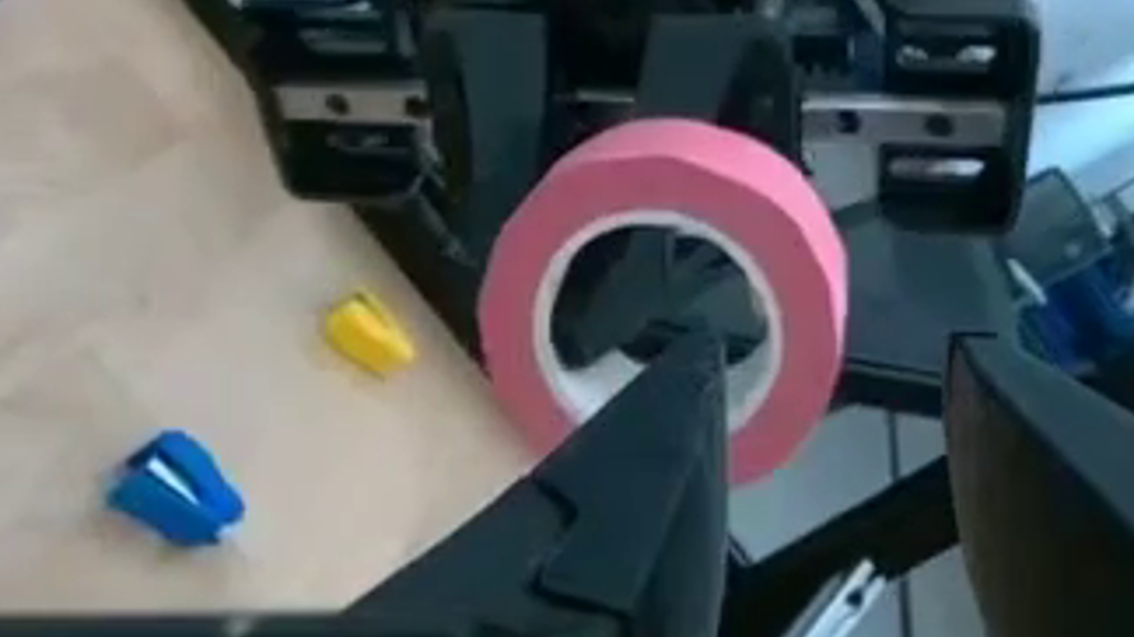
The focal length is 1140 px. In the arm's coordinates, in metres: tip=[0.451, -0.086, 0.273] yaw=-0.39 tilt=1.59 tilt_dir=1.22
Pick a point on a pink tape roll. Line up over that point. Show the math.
Pink tape roll: pixel (684, 176)
Where the gripper would land: below the image
Gap right in the image: about -0.007 m
Gap up in the image: about 0.072 m
Image right, in the arm's axes = (cos(yaw), sin(yaw)) = (cos(-0.39), sin(-0.39)) = (0.925, -0.380)
Image up, in the arm's axes = (-sin(yaw), cos(yaw)) = (0.380, 0.925)
Move = gap right * image right + gap up * image up = -0.007 * (0.925, -0.380) + 0.072 * (0.380, 0.925) = (0.021, 0.069) m
New position = tip + move = (0.451, -0.086) + (0.021, 0.069) = (0.472, -0.017) m
Distance to move = sqrt(0.021^2 + 0.069^2) = 0.072 m
Lined up to begin with (within 0.02 m)? 0.072 >= 0.02, so no
